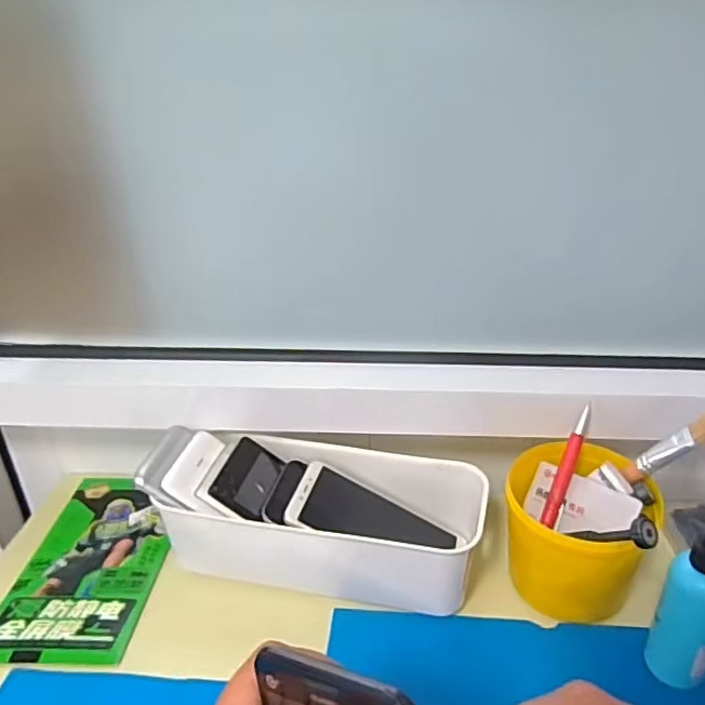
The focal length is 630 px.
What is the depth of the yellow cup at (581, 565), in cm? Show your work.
Edges: (587, 441), (587, 623)
Real span: about 14.0 cm
Span in the image = 623 - 441 = 182 px
Distance from the camera = focal length * real span / span in the image = 630 * 14.0 / 182 = 48.5 cm
